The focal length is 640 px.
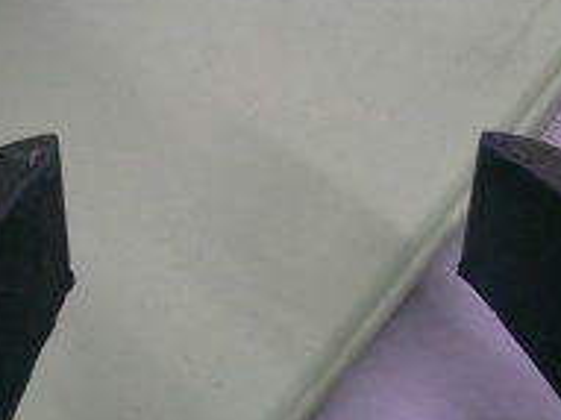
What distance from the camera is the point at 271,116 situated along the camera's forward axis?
0.15 meters

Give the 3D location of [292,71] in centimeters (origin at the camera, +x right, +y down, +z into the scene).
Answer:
(0.3, -3.4, 15.9)

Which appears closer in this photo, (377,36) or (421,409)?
(421,409)

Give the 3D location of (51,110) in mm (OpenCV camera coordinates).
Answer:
(-64, -28, 173)

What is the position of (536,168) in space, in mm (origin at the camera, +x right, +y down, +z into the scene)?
(35, -6, 91)

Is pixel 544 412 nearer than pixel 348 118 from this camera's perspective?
Yes

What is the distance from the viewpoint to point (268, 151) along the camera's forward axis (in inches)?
5.95

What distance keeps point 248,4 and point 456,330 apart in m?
0.10

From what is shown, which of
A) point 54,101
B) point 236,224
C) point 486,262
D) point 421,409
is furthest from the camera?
point 54,101

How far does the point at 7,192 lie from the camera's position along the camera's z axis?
8.0 cm

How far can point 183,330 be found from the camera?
0.14 meters

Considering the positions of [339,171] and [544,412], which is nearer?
[544,412]

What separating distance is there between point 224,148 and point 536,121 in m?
0.07

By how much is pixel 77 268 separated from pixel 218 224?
36 millimetres

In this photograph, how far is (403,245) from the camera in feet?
0.44

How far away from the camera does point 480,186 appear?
103 millimetres

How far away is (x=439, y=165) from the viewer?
0.455 ft

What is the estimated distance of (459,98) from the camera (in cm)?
14.5

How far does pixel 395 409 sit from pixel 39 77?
0.13 metres

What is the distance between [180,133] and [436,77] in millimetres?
63

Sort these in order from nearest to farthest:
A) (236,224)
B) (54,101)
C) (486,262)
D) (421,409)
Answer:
(486,262), (421,409), (236,224), (54,101)

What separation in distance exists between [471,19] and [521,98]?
25mm

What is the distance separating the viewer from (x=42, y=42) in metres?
0.18
